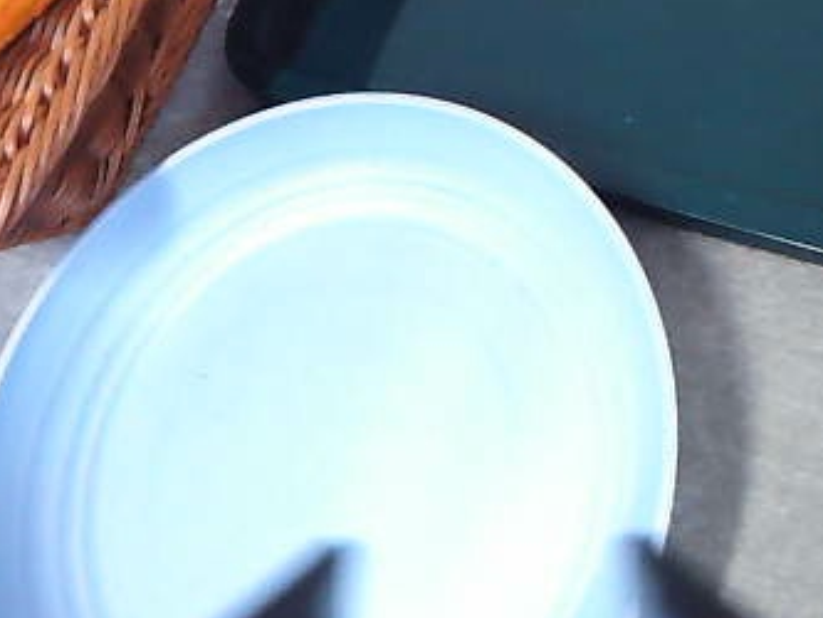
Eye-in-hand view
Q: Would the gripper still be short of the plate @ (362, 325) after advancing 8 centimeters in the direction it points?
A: yes
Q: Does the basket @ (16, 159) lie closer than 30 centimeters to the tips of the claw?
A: yes
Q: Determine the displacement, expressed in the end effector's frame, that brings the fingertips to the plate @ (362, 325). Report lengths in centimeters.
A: 3.4 centimeters to the left, 4.5 centimeters down, 18.1 centimeters forward
